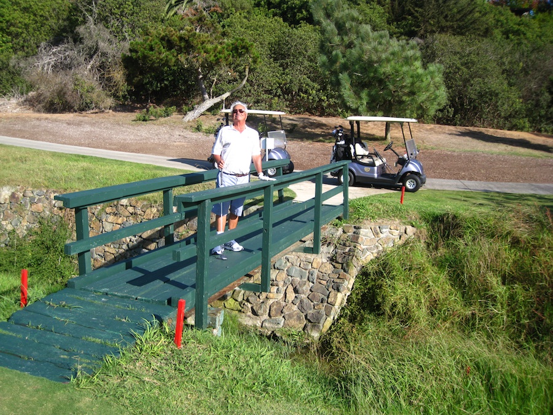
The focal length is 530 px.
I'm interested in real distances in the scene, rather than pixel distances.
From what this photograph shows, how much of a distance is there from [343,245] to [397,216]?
1.21 m

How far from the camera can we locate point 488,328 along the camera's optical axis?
24.8ft

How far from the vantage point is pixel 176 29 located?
26.3 meters

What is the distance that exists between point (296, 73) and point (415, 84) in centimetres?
1215

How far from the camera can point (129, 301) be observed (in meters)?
4.95

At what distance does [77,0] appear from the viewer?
30.4m

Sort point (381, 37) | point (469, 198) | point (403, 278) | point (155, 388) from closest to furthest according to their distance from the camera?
point (155, 388), point (403, 278), point (469, 198), point (381, 37)

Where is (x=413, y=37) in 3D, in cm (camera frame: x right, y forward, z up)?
(862, 3328, 1068)

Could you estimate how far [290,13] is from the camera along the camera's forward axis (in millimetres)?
37438

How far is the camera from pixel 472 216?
9.17 m

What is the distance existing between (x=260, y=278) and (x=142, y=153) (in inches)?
519

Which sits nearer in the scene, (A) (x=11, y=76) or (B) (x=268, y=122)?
(B) (x=268, y=122)

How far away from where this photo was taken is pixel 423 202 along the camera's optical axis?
10211mm

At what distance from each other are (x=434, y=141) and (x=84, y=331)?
68.5 feet

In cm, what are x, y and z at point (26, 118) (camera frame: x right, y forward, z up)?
(-1205, 2552, 426)

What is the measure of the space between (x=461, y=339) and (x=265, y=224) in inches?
124

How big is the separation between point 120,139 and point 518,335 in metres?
17.5

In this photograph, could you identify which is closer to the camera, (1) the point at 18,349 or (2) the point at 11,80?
(1) the point at 18,349

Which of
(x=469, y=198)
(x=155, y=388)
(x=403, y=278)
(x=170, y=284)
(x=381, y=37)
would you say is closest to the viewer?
(x=155, y=388)

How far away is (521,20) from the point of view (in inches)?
1435

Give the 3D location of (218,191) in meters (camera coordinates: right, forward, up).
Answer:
(-0.52, 4.74, 0.14)

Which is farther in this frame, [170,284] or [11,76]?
[11,76]

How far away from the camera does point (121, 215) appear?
1002 centimetres
